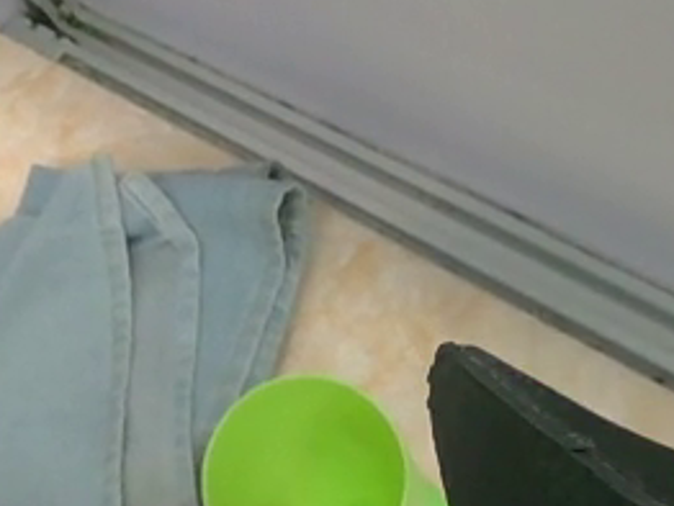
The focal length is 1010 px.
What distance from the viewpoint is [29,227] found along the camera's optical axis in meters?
0.63

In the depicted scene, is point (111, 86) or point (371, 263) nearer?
point (371, 263)

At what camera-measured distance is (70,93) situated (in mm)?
732

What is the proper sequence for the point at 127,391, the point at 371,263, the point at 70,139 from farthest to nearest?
1. the point at 70,139
2. the point at 371,263
3. the point at 127,391

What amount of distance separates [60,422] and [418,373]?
0.682 feet

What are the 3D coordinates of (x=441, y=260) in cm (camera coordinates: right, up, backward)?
(5.9, -0.4, -60.9)

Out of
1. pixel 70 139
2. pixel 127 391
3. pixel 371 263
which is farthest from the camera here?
pixel 70 139

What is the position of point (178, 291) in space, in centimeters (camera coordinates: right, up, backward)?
(-9.4, -2.3, -59.3)

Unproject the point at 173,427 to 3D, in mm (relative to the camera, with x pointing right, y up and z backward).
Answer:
(-90, -96, -551)

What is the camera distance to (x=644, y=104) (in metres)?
0.46

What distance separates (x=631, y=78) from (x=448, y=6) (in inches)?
3.49

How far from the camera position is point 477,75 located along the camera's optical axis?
1.713ft

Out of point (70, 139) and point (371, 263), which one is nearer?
point (371, 263)

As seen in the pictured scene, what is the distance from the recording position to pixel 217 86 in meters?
0.72

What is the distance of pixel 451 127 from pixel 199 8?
19.5cm

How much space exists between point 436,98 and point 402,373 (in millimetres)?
155

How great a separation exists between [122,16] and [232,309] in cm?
30.8

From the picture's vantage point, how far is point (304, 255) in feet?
2.06

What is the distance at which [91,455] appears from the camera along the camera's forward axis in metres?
0.56

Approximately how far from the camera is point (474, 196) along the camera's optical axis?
626 millimetres

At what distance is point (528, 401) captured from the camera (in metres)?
0.12

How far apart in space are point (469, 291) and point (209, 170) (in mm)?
172
